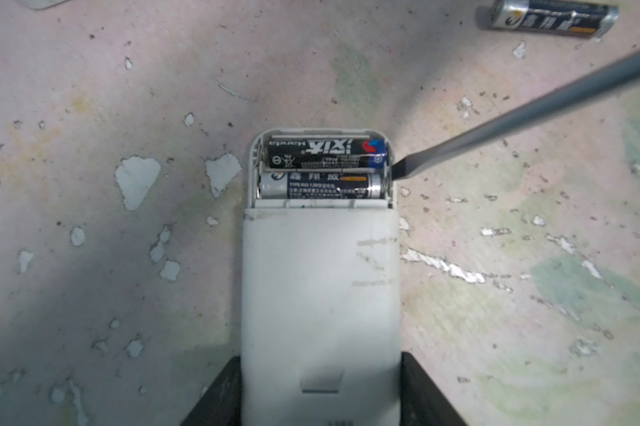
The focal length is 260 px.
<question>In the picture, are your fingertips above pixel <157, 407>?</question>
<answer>Yes.</answer>
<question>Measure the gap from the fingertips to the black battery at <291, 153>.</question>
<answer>About 72 mm straight-line.</answer>
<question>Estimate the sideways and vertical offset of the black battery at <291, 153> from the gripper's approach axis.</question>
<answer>Go 9 mm to the left and 64 mm up.</answer>
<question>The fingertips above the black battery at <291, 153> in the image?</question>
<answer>No.</answer>
